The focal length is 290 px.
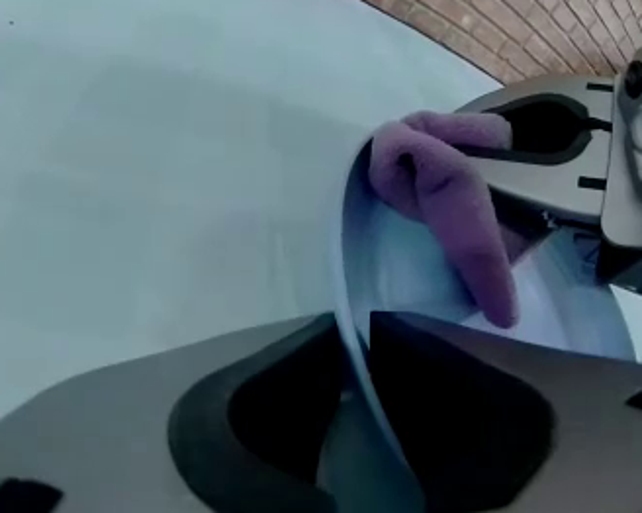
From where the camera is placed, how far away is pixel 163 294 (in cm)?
10.7

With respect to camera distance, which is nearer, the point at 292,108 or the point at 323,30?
the point at 292,108

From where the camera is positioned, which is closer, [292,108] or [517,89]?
[517,89]

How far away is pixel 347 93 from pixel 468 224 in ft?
0.57

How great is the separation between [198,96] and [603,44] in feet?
3.84

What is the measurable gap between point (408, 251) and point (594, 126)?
119 mm

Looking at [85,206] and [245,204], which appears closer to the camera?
[85,206]

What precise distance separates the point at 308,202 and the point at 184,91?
0.10m

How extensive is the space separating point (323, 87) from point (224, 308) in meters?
0.19

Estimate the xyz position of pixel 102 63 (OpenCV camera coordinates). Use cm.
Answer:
(-13.4, -10.3, 13.0)

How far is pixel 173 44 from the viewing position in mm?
161

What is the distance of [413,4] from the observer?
45.5 cm

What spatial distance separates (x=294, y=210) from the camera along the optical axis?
0.15 m

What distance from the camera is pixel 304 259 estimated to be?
139 millimetres

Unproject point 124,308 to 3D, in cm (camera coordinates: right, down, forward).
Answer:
(-6.9, 2.1, 9.9)

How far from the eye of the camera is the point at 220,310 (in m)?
0.11

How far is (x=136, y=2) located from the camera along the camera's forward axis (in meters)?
0.16

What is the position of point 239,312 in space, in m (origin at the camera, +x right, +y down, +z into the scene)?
(-0.031, 0.022, 0.117)

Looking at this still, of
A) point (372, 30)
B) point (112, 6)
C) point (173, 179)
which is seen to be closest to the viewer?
point (173, 179)

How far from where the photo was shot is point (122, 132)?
0.12 meters

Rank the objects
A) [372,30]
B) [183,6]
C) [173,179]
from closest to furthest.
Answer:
[173,179] → [183,6] → [372,30]

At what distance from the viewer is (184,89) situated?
15.0 centimetres

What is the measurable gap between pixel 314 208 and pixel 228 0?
0.25 metres
